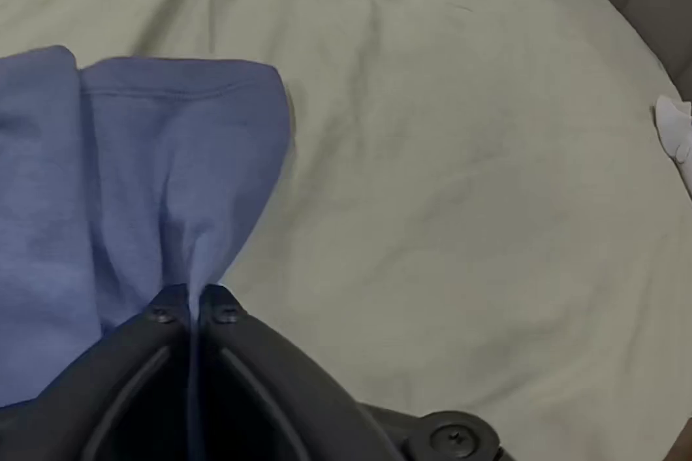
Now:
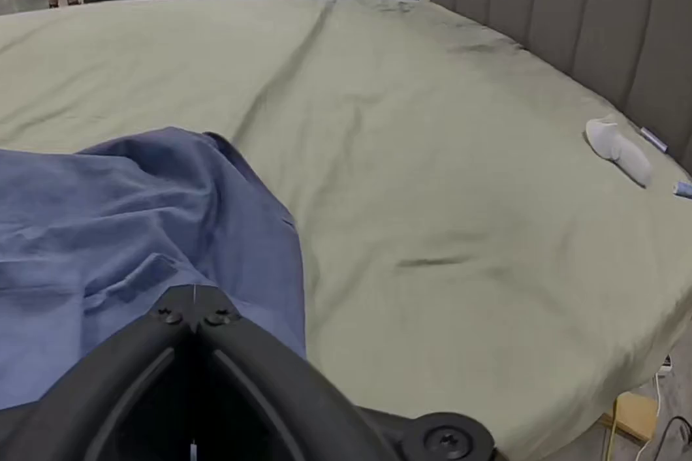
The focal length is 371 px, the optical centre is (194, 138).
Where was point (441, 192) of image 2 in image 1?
[510, 225]
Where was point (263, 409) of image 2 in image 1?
on the gripper
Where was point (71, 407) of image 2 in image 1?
on the gripper
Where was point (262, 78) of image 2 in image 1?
out of view
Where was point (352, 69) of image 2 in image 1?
out of view
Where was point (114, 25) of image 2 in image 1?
out of view
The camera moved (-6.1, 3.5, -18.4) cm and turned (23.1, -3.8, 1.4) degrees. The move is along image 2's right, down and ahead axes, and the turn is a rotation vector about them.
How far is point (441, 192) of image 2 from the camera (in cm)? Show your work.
Match in image 1: (510, 225)
Lens distortion: too large to triangulate
Depth ≈ 27.7 cm
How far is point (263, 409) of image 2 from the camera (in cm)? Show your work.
Match in image 1: it moves with the camera, so can't triangulate
Depth ≈ 6.3 cm
